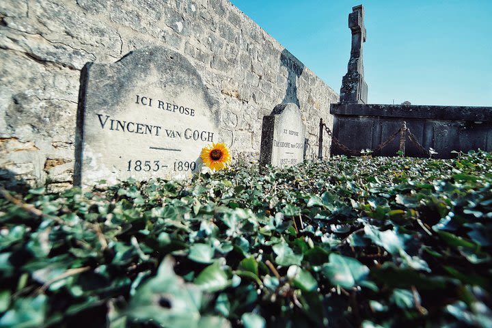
what's the real distance the gravestone at (142, 118) to the stone cross at (355, 62)
In meters, please. Return JSON.
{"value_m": 2.89}
Estimate depth: the gravestone at (142, 118). In meters, please. Return JSON.
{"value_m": 1.21}
How do the surface at (13, 169) and the stone cross compare, which is closer to the camera? Return JSON.
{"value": "surface at (13, 169)"}
